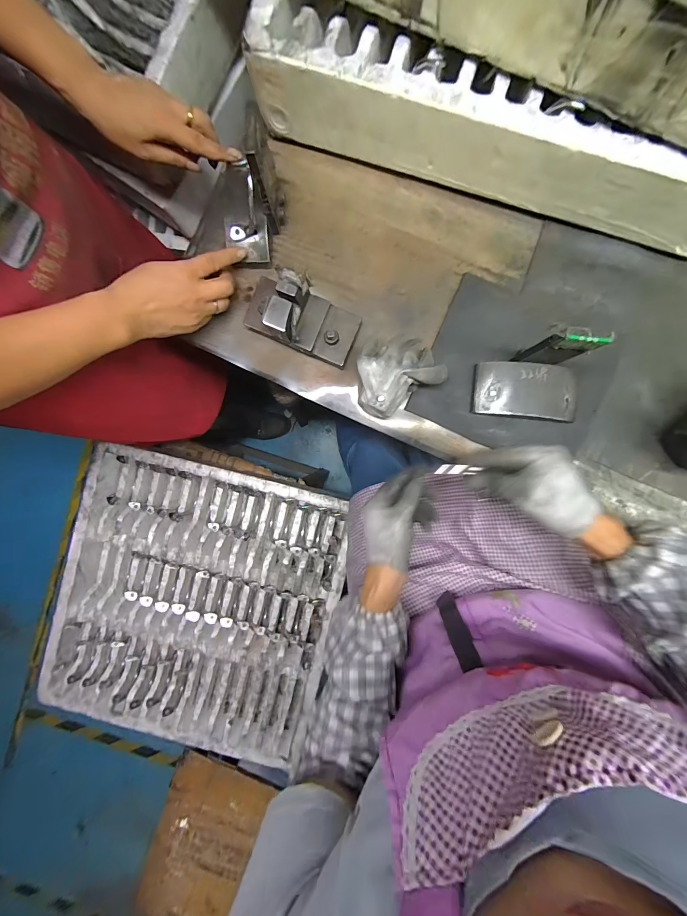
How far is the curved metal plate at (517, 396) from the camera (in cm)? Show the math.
Endpoints: (473, 385), (576, 395)
True size ≈ 11.9 cm
Apparent size = √((576 − 473)² + (395 − 385)²) = 103 px
Focal length ≈ 330 px
Distance from the camera = focal length × true size / apparent size = 330 × 11.9 / 103 = 38.1 cm
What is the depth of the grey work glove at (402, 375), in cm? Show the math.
Endpoints: (358, 377), (447, 377)
True size ≈ 10.2 cm
Apparent size = 447 − 358 = 89 px
Distance from the camera = focal length × true size / apparent size = 330 × 10.2 / 89 = 37.8 cm
